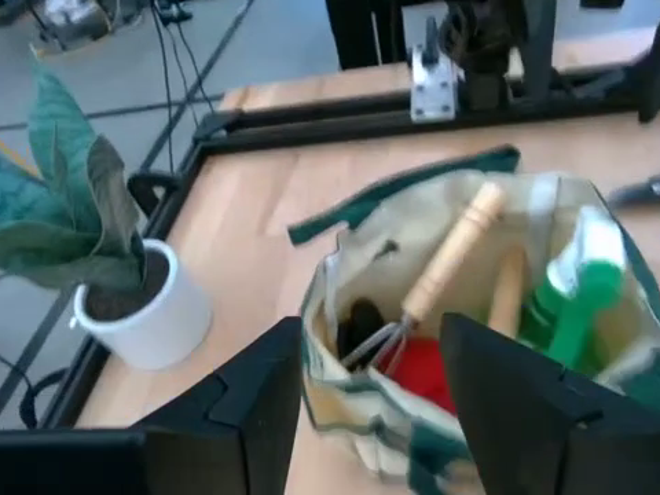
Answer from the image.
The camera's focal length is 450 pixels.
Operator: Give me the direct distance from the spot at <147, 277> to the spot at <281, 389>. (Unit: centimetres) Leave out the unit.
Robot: 32.9
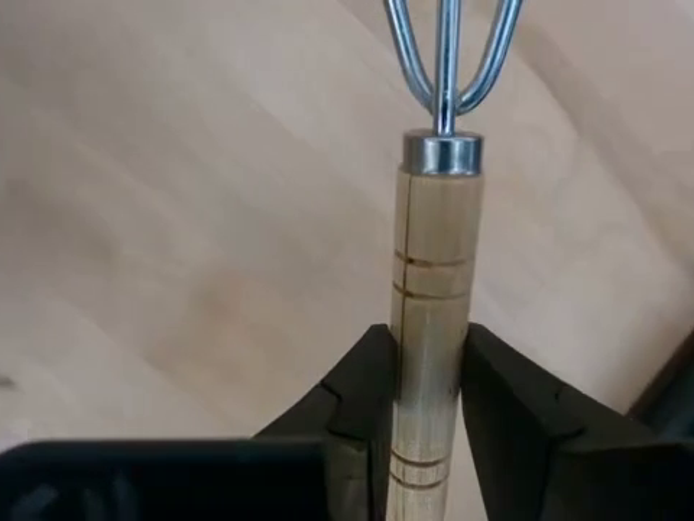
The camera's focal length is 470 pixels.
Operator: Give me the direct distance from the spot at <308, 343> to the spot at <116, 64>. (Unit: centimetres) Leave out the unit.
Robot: 12.1
